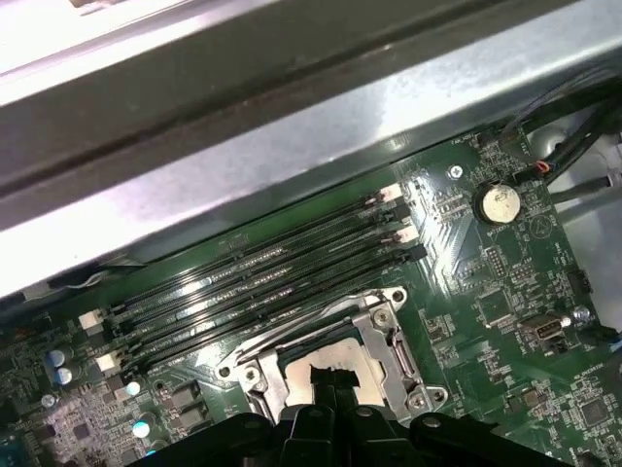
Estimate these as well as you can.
Tell me the distance from the viewpoint to the spot at 593,342. Answer: 197 mm
Check whether the spot at 573,222 lies at a greater depth than the spot at 313,28. Return a boolean. Answer: True
What's the depth to the spot at 96,145? Answer: 41 mm
If I'm looking through this camera, how far away is the spot at 188,390? Answer: 184 mm
Find the depth of the spot at 35,247. Answer: 42 mm
How far away from the viewer does the spot at 474,278 sit? Answer: 201 mm
Could you tell me how far apart the spot at 474,278 and the spot at 593,342 really are? Answer: 69 mm
